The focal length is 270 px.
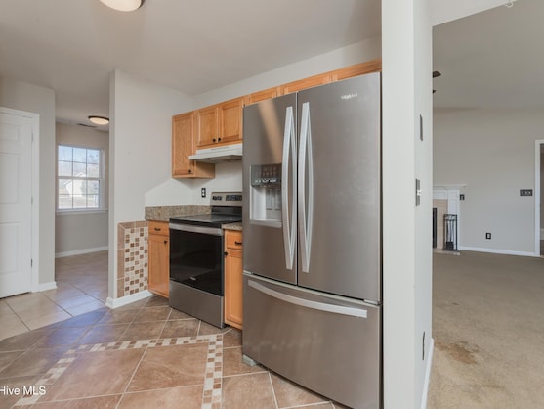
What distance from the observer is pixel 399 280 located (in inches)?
48.3

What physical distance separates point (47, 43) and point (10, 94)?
128 centimetres

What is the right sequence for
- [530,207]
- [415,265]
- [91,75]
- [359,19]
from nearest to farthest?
1. [415,265]
2. [359,19]
3. [91,75]
4. [530,207]

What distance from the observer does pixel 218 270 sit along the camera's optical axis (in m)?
2.29

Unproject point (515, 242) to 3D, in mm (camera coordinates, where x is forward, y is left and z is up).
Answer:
(5087, -4631, -717)

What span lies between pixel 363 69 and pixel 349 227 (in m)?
1.27

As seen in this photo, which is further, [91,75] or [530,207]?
[530,207]

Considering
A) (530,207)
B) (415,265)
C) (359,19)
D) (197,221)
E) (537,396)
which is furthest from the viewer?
(530,207)

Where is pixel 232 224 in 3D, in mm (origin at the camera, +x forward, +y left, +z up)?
(2303, 337, -173)

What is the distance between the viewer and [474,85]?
12.2ft

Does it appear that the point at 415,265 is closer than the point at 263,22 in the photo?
Yes

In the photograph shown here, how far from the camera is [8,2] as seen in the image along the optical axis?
184 centimetres

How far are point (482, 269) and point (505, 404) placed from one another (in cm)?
331

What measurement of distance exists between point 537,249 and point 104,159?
8.58m

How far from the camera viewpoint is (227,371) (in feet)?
5.90

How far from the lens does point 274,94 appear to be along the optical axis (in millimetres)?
2381

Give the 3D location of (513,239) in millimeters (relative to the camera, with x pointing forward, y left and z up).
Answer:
(5103, -4608, -663)

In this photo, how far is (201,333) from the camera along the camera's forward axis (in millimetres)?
2294

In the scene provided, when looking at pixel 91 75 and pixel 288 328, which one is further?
pixel 91 75

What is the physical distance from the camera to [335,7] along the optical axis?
1.87 metres

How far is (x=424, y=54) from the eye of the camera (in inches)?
61.4

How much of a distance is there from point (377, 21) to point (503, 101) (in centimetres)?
386

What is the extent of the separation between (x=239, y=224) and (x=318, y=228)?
979 millimetres
